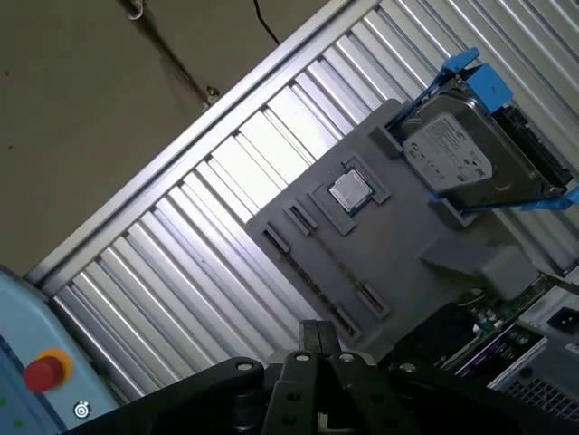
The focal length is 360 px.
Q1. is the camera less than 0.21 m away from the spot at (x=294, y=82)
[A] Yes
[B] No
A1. B

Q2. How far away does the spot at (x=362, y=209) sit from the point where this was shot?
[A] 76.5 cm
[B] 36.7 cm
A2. B

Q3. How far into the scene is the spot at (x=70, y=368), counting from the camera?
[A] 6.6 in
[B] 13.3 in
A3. B

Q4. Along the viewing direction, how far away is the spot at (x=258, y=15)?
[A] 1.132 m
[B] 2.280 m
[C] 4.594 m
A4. A

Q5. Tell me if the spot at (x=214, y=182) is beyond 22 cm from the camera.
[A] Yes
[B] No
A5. A

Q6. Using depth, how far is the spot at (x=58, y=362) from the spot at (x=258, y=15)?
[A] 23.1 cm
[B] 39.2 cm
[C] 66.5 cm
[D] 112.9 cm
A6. D

